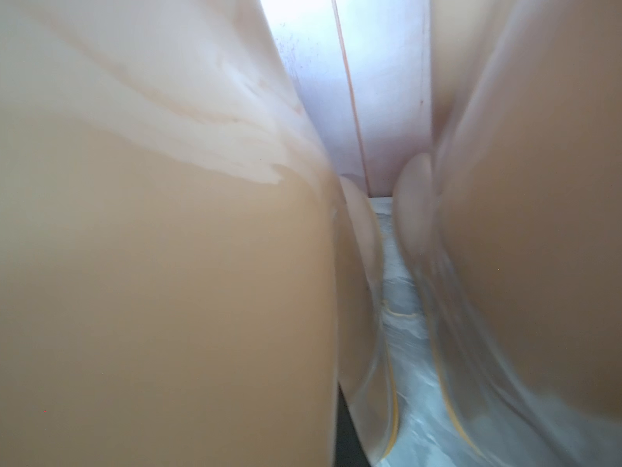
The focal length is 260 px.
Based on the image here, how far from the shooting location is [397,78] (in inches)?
9.43

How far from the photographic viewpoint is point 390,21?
0.211 meters

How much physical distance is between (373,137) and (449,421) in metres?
0.248

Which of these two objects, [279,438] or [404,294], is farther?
[404,294]

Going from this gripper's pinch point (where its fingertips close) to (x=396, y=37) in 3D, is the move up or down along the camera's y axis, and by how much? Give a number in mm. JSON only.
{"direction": "up", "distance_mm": 204}

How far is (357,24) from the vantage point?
0.716 ft

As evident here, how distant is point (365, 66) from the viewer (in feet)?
0.788

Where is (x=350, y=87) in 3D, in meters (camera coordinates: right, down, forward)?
(0.039, -0.135, 0.257)

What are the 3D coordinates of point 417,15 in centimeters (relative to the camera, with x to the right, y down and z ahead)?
(8.5, -16.1, 20.3)

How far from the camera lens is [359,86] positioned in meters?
0.254

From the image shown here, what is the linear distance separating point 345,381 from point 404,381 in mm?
113

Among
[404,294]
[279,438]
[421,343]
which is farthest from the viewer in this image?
[404,294]

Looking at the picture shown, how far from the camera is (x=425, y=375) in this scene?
19.9 cm

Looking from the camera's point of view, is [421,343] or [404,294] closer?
[421,343]

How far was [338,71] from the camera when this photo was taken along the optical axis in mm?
250

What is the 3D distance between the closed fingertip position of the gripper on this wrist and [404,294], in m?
0.167

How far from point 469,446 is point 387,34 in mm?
293

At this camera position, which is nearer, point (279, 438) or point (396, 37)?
point (279, 438)

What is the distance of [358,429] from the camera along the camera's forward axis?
0.384 ft

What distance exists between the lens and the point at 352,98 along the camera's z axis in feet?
0.869

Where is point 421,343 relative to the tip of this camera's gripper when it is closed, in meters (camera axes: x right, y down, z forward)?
(0.088, 0.034, 0.117)

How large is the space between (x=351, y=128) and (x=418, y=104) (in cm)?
7.1

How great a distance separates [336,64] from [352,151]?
3.58 inches

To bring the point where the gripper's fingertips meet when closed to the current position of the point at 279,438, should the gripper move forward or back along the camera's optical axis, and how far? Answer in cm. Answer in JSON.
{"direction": "back", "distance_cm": 4.4}

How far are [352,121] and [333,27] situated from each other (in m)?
0.082

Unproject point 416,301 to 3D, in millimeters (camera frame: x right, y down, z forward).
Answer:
(95, 57, 233)

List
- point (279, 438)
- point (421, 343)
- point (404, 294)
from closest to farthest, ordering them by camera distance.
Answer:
point (279, 438), point (421, 343), point (404, 294)
